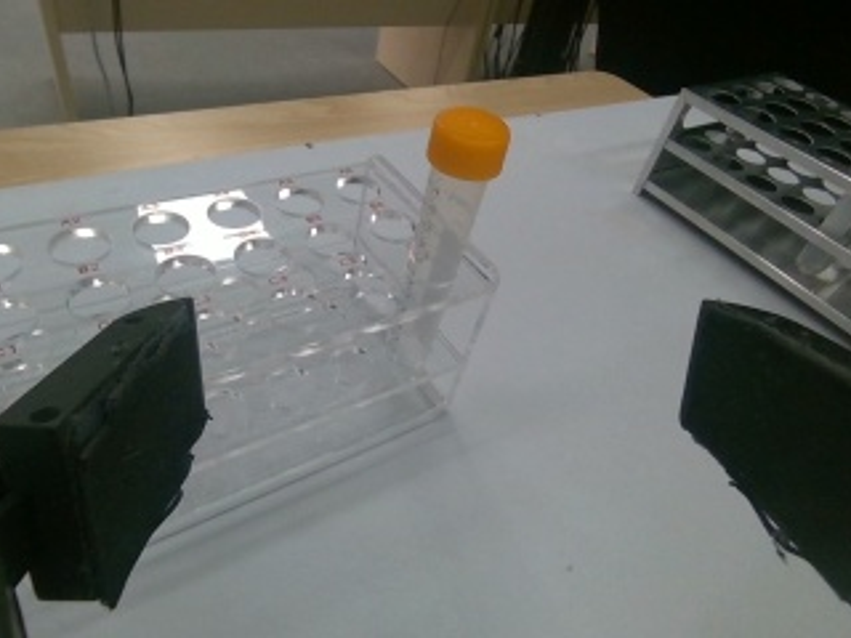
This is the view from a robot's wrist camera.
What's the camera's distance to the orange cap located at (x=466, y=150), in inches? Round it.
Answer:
6 inches
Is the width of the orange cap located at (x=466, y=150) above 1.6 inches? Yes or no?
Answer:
no
